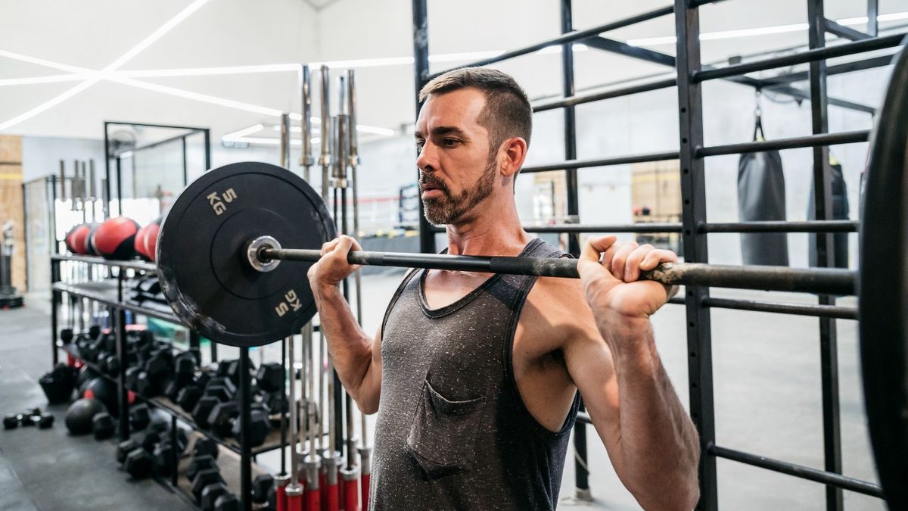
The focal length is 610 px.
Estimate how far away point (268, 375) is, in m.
3.467
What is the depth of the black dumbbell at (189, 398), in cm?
305.7
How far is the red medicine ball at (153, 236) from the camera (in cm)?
352.5
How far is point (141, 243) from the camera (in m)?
3.658
